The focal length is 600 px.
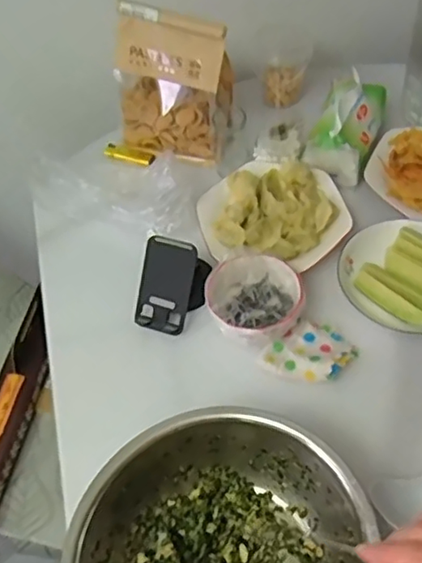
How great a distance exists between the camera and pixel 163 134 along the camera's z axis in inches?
37.53

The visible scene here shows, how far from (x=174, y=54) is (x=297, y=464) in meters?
0.599

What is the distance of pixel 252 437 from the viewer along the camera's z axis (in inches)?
24.11

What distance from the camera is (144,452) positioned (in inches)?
23.77

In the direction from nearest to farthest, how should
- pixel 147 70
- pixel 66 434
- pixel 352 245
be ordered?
pixel 66 434, pixel 352 245, pixel 147 70

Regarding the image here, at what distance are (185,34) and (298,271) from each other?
37.7 centimetres

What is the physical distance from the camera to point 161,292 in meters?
0.770

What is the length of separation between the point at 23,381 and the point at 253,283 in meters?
0.486

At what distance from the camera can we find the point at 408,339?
71.7 cm

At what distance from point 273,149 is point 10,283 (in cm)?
57.1

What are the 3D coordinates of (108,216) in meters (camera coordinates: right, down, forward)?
(-0.145, -0.092, 0.874)

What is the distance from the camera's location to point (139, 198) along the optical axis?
890 mm

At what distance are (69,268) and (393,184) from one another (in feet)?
1.565

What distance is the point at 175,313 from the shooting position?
2.529 feet

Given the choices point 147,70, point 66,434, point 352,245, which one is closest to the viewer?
point 66,434

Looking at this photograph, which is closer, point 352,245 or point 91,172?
point 352,245

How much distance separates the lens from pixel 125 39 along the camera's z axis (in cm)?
88.7

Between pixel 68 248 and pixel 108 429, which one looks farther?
pixel 68 248

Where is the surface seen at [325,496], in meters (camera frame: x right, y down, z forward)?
(0.113, 0.213, 0.583)

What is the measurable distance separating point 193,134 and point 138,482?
544 millimetres

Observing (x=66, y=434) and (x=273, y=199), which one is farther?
(x=273, y=199)

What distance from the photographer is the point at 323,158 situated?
2.927 ft

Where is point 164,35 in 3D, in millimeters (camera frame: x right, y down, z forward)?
(-65, -350, 869)
